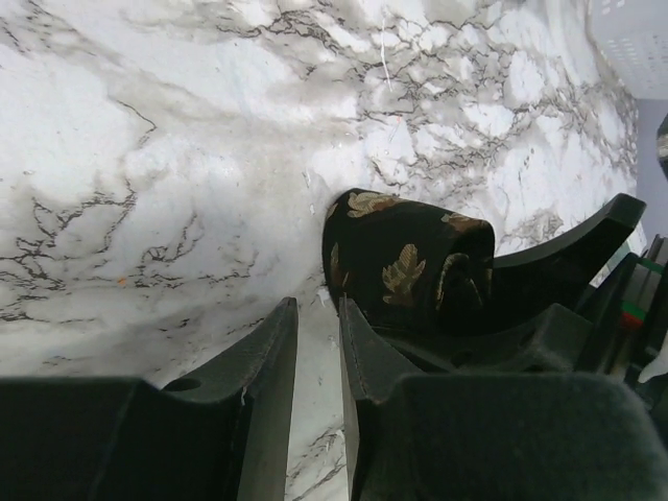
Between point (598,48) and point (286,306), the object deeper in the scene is point (598,48).
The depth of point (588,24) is 44.9 cm.
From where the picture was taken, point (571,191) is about 43.5 cm away.
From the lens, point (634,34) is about 42.1 cm away.
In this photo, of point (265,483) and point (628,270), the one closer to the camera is point (265,483).
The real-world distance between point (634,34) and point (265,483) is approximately 54.2 cm.
